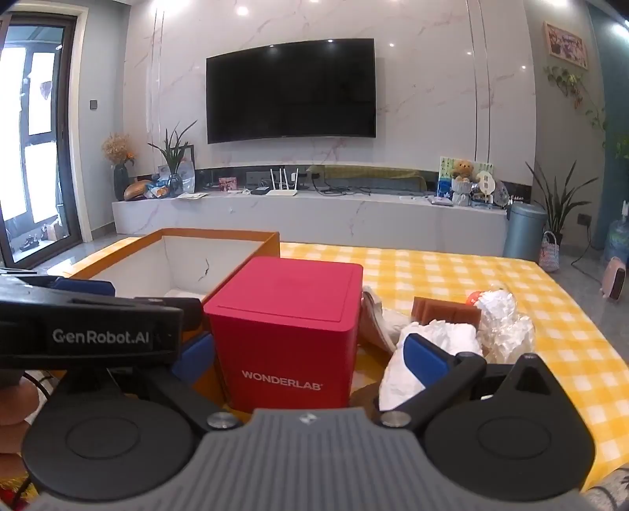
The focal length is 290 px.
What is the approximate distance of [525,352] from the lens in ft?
0.800

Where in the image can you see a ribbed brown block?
(444, 313)

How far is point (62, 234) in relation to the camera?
2.102 m

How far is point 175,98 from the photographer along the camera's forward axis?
1.963m

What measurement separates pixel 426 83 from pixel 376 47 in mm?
418

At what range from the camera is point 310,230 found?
6.235 ft

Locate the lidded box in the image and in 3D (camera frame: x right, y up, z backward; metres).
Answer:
[287,334], at (-0.016, -0.049, -0.203)

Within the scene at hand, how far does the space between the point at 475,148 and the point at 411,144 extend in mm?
460

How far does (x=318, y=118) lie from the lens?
174.6 centimetres

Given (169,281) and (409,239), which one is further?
(409,239)

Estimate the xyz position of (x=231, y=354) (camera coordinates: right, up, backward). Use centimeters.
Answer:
(-6.3, -7.2, -22.4)

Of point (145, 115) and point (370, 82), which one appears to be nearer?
point (370, 82)

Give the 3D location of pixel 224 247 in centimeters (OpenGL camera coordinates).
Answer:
(-12.8, 2.5, -42.9)

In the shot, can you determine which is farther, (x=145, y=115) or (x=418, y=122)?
(x=145, y=115)

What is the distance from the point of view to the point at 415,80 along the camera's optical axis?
62.16 inches

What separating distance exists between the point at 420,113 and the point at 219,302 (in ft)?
6.365

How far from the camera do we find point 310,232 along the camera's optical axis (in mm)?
1904

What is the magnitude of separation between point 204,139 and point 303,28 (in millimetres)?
1147

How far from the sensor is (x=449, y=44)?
4.596ft
